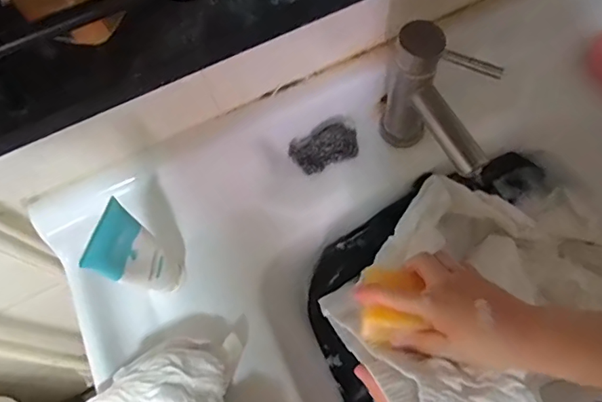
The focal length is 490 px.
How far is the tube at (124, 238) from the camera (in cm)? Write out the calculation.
Edge pixels: (91, 233), (182, 275)
Real size ≈ 9.5 cm
Size in pixels = √((182 − 91)² + (275 − 233)²) = 100 px
Depth = focal length × real size / size in pixels = 490 × 9.5 / 100 = 46.5 cm
